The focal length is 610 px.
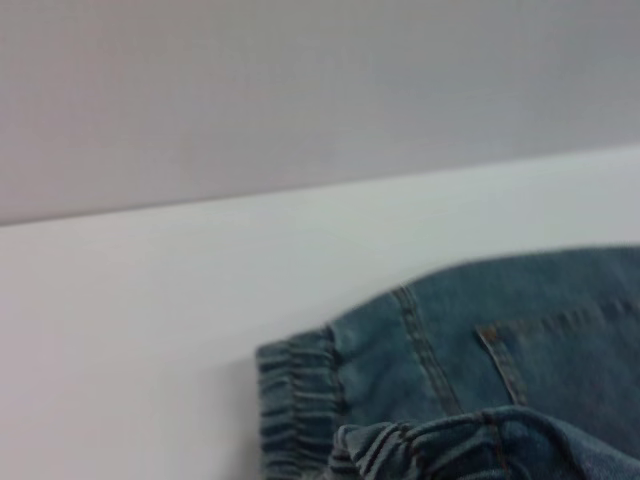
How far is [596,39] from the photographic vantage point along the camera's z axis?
399mm

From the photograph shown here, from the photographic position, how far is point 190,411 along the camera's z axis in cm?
32.0

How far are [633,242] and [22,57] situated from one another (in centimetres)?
38.4

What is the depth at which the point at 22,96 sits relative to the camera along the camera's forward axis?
341 mm

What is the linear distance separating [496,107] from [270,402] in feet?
0.835

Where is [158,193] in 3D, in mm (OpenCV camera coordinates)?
(-104, -33, 413)

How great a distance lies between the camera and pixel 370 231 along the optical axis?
0.409 m

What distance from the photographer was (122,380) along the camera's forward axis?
332 mm

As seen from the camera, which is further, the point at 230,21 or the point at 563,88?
the point at 563,88

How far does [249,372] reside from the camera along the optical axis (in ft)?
1.102

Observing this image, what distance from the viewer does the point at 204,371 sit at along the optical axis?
336mm

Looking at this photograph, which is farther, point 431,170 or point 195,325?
point 431,170

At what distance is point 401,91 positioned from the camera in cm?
39.6

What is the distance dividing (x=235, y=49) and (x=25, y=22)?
108 millimetres

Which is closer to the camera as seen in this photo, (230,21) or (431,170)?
(230,21)

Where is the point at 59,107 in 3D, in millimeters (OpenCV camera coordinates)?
(-144, -77, 351)

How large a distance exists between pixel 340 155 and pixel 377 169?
0.033m

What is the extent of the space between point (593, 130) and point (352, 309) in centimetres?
24.6

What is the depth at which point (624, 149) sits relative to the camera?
471 millimetres

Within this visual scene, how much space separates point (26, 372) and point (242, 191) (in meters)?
0.177

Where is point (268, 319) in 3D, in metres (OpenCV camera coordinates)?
(-0.026, 0.046, 0.360)
